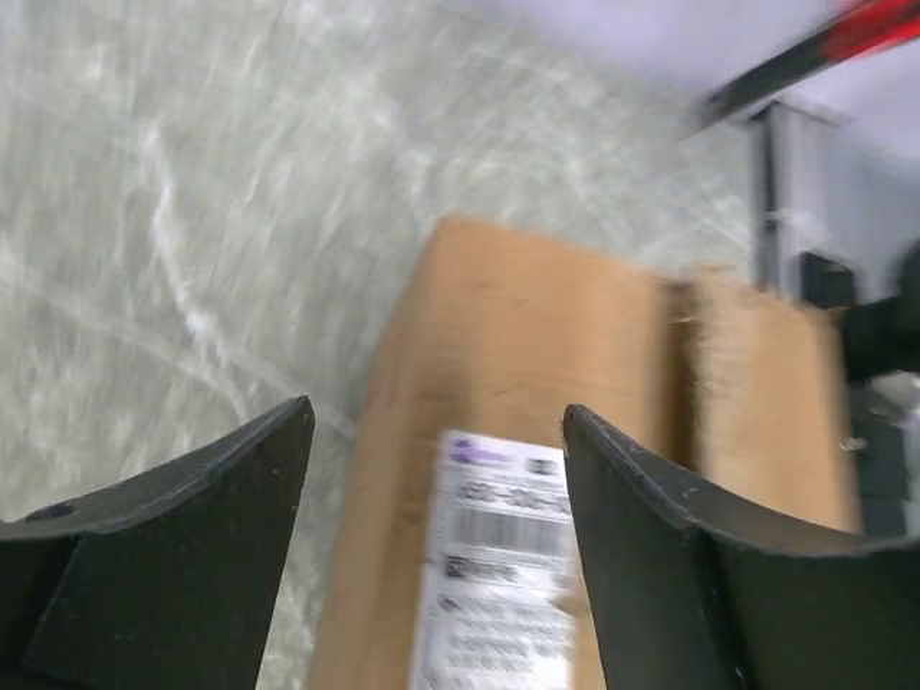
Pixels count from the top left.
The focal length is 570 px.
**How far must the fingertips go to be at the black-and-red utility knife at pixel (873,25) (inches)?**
The black-and-red utility knife at pixel (873,25) is 7in away.

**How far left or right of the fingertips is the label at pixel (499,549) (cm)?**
Roughly 2cm right for the label at pixel (499,549).

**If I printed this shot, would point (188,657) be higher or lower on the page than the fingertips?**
In the shot, point (188,657) appears lower than the fingertips.

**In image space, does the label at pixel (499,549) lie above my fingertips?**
No.

